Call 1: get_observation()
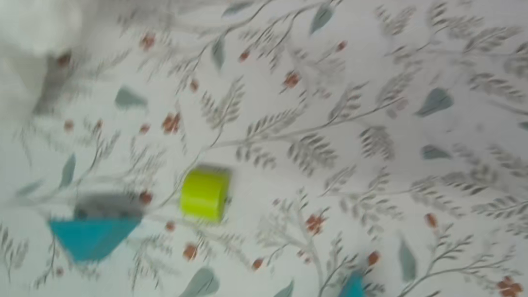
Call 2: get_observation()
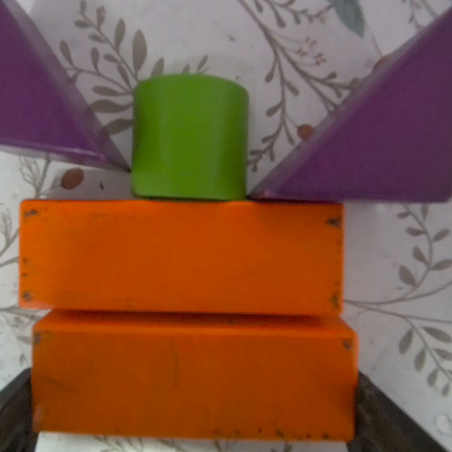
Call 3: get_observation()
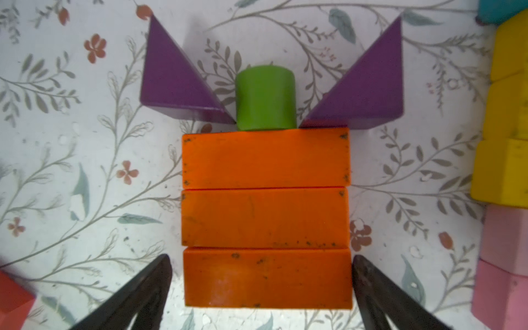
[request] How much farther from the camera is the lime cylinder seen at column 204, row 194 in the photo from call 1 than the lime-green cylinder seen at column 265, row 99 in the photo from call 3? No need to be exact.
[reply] 6 in
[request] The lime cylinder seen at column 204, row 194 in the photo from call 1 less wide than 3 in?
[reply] yes
